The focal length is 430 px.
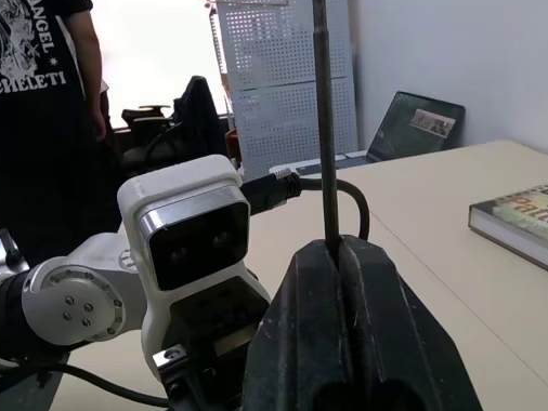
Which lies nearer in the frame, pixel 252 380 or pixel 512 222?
pixel 252 380

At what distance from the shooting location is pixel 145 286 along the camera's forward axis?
184 mm

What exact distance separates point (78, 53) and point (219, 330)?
114.3 centimetres

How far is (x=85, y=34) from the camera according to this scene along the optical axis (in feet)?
3.641

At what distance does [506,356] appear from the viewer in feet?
1.188

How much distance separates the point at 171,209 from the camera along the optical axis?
16.7cm

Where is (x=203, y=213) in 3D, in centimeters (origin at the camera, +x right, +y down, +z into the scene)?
(-2.7, 0.3, 16.6)

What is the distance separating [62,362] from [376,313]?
0.324 metres

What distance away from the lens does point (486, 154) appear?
0.857m

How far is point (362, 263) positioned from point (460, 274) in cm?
46.1

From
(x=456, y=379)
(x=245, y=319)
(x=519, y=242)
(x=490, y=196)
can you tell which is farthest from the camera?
(x=490, y=196)

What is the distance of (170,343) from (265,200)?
79 millimetres

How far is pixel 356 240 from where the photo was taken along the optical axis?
0.090 metres

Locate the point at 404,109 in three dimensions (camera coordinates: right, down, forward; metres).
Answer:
(0.422, -0.310, 1.361)

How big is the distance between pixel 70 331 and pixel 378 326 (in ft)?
0.863

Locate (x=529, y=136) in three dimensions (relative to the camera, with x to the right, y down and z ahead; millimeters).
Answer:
(542, -147, 881)

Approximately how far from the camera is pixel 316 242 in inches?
3.54

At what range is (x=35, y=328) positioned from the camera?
0.273 metres

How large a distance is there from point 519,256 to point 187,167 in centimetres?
47.0

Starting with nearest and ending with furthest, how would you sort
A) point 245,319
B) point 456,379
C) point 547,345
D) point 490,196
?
point 456,379 → point 245,319 → point 547,345 → point 490,196

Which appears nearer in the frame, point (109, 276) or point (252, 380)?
point (252, 380)

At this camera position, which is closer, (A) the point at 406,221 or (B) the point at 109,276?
(B) the point at 109,276

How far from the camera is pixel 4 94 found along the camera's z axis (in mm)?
1056
